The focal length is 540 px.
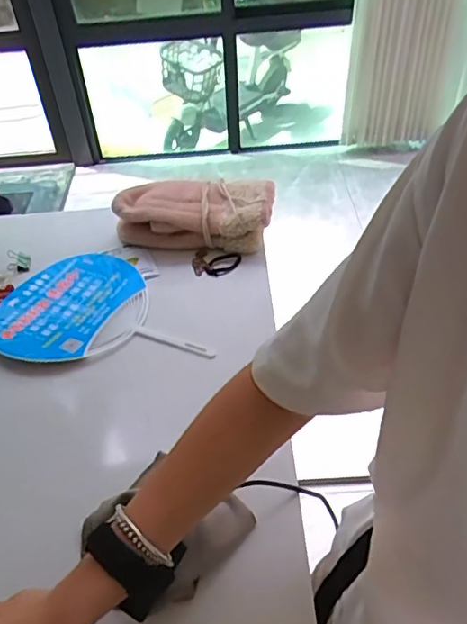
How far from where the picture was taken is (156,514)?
15.20 inches

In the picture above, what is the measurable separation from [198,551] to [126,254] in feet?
1.608

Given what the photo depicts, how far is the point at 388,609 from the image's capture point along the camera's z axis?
0.385m

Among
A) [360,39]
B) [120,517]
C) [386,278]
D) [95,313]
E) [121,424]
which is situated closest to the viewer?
[386,278]

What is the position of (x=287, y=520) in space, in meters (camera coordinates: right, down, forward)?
(0.052, 0.201, 0.513)

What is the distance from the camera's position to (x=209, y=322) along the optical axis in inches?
28.46

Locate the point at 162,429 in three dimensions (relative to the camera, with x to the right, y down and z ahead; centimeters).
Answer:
(-8.9, 14.6, 66.5)

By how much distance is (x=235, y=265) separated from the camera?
2.645 feet

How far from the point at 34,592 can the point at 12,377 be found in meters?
0.322

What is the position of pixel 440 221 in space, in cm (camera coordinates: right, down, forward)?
(10.0, -4.4, 27.3)

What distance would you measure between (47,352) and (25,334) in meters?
0.048

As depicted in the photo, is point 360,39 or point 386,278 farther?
point 360,39

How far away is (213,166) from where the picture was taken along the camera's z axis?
2.829 meters

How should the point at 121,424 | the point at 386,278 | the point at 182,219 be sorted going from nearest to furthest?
the point at 386,278 < the point at 121,424 < the point at 182,219

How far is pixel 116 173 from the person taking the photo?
109.05 inches

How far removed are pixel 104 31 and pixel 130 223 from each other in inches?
86.42

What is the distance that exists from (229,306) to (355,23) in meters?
2.309

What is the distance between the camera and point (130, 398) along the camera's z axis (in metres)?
0.660

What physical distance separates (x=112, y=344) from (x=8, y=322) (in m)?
0.151

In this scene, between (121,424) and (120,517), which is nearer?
(120,517)

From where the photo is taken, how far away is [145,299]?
2.476ft

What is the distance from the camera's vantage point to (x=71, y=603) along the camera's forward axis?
36.6 centimetres
